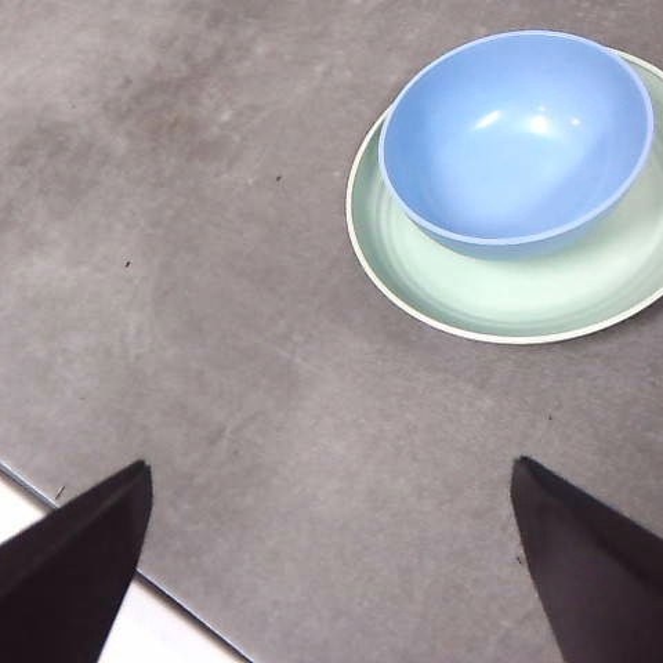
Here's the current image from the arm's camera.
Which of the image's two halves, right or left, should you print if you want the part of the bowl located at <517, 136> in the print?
right
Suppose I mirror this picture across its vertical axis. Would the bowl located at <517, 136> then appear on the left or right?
left
